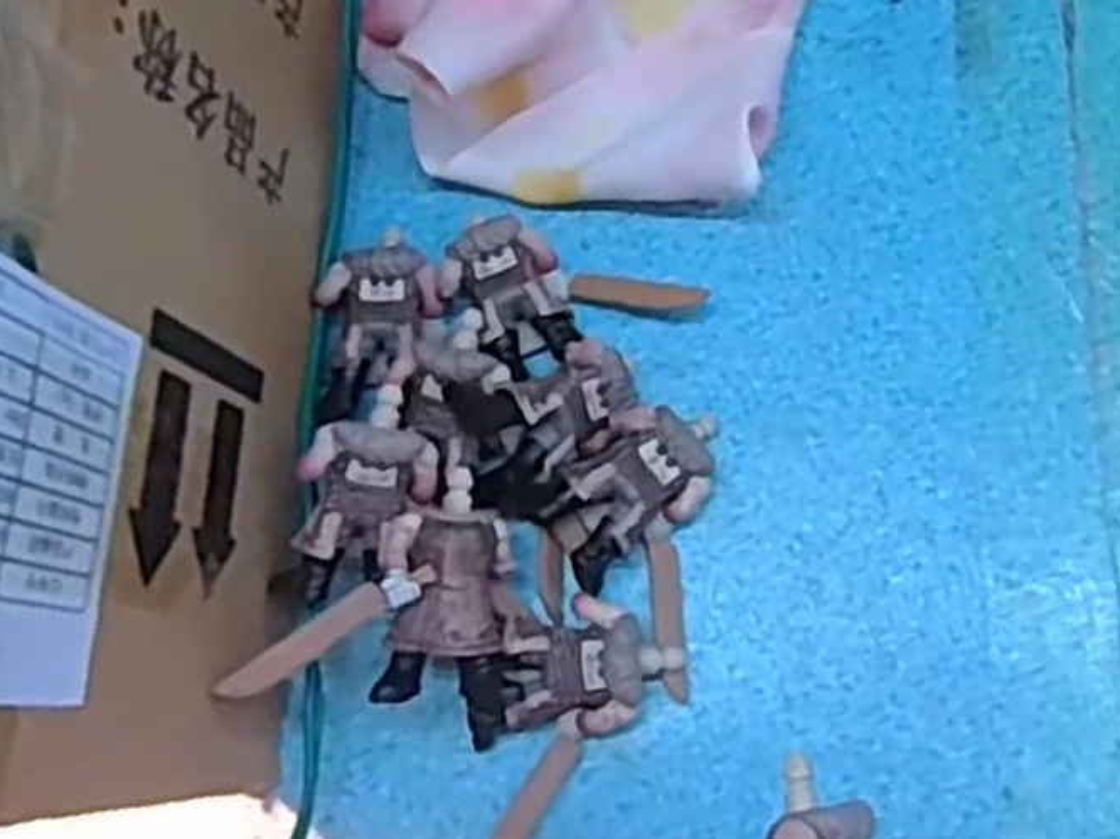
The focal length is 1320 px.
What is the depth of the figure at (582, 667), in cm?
36.6
